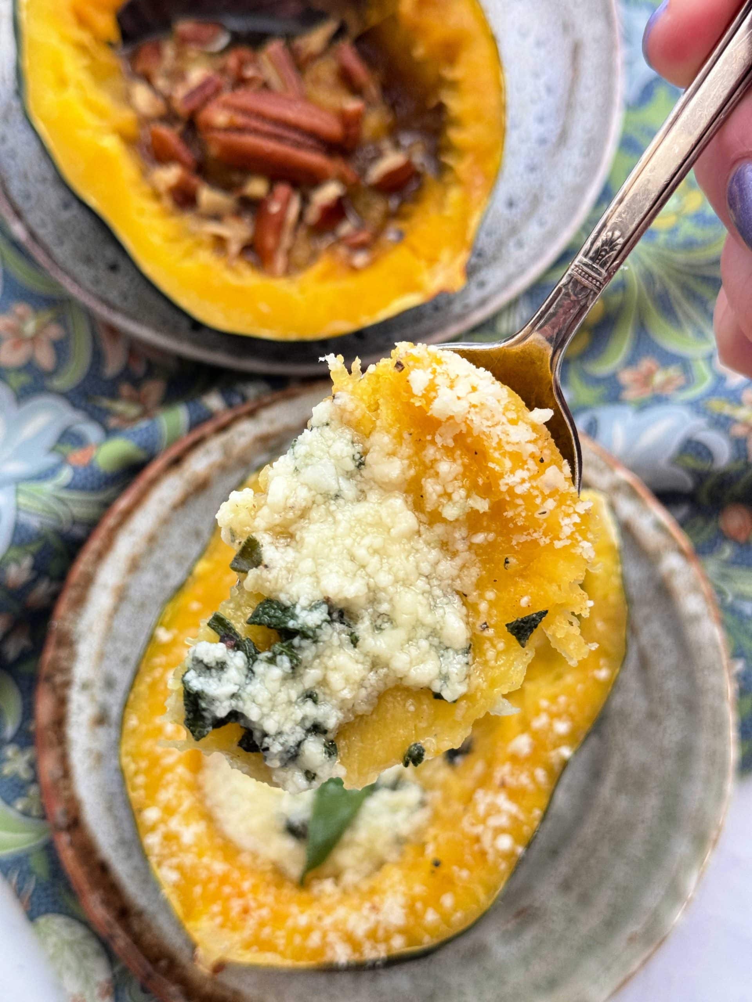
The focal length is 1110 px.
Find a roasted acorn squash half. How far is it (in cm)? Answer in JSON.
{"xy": [426, 861], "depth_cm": 22.7}
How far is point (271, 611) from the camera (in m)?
0.18
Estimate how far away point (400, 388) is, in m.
0.18
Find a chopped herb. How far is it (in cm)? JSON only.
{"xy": [330, 820], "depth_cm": 23.0}
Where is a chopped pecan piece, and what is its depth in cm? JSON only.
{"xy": [271, 157], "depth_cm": 25.3}
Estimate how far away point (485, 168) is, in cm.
24.6
